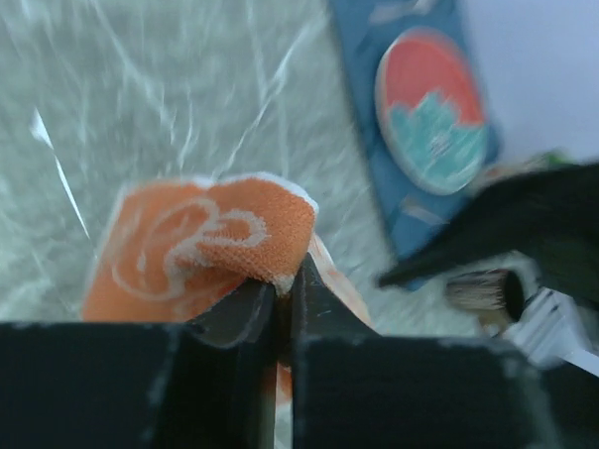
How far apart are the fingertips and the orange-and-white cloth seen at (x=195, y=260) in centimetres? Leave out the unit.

4

